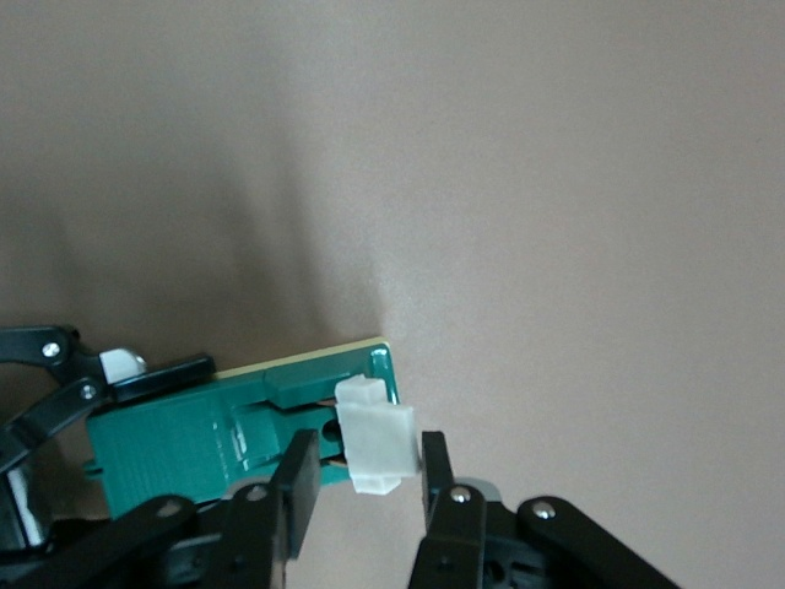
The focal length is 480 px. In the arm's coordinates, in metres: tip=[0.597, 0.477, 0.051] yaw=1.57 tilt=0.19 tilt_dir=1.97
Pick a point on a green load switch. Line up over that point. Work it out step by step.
Green load switch: at (189, 442)
Spot straight below the gripper: (364, 469)
Gap right in the image ≈ -0.064 m
Gap up in the image ≈ 0.004 m
Image right, in the arm's axes = (cos(yaw), sin(yaw)) = (cos(1.57), sin(1.57)) = (0.001, 1.000)
Image up, in the arm's axes = (-sin(yaw), cos(yaw)) = (-1.000, 0.001)
Move = gap right · image right + gap up · image up = -0.064 · (0.001, 1.000) + 0.004 · (-1.000, 0.001) = (-0.004, -0.064) m
Target = tip + move = (0.597, 0.477) + (-0.004, -0.064) = (0.593, 0.413) m
Length of the move = √((-0.004)² + (-0.064)²) = 0.064 m
Lined up already (within 0.02 m)? 0.064 ≥ 0.02, so no
